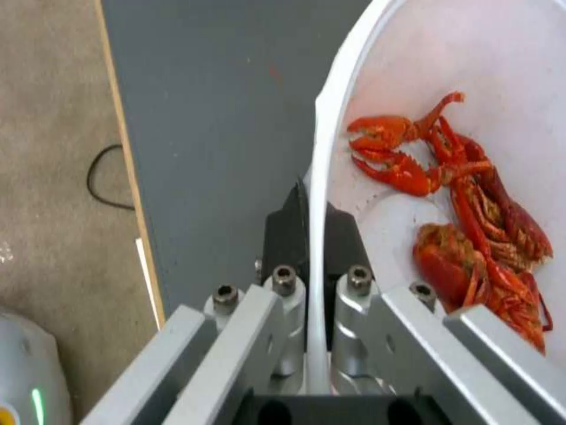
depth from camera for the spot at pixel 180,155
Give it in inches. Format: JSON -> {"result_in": 8.5}
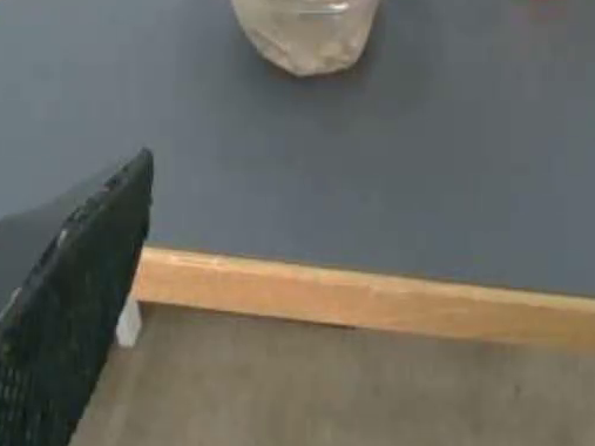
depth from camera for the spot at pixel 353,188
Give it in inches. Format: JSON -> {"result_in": 12.2}
